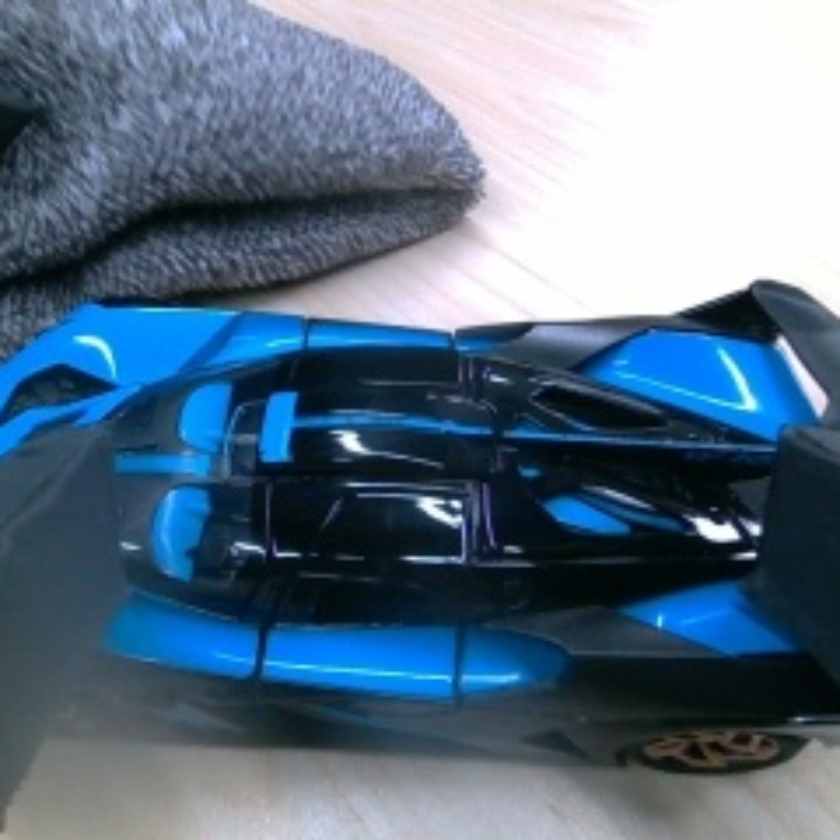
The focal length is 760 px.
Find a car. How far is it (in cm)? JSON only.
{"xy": [439, 516], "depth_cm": 9.5}
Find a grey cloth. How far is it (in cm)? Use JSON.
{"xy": [239, 155], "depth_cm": 14.6}
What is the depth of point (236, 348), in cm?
12.3
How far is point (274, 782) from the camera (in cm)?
10.5
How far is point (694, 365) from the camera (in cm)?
11.7
